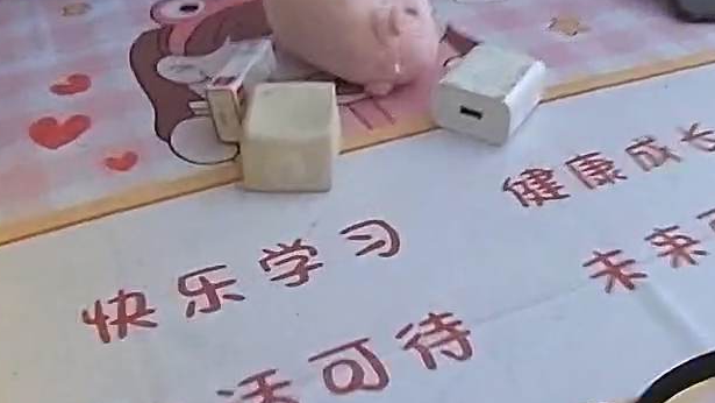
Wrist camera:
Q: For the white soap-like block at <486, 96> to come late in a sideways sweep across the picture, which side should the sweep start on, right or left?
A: left
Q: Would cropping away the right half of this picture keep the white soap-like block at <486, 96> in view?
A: no
